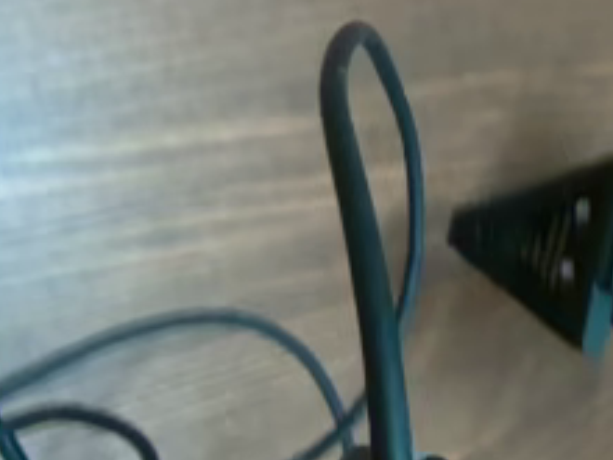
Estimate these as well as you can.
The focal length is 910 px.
Measured from the camera, the spot at (107, 257) is 33.8 cm away.
From where the picture was taken, the spot at (553, 182) is about 31.7 cm away.
From the camera's viewpoint, the closer of the spot at (533, 157) and the spot at (254, 104) is the spot at (254, 104).
The estimated depth of the spot at (277, 296) from the camera is 36.9 cm.
The camera depth at the spot at (218, 260) is 35.8 cm.
